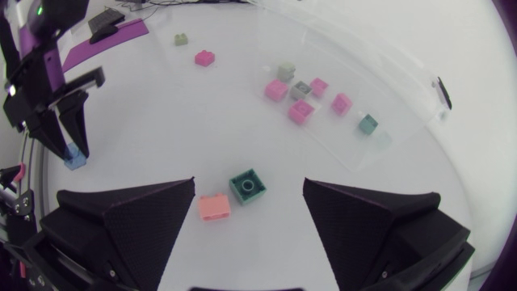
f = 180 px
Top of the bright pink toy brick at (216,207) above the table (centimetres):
3.1
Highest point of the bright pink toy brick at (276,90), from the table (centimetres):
2.4
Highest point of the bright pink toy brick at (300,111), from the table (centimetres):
2.4
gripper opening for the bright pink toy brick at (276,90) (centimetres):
3.7
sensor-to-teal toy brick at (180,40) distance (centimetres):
40.0
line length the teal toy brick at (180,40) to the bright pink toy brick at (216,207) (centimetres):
41.7
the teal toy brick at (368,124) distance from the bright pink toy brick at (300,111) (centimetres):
14.8
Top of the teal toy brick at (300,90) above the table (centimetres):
2.6
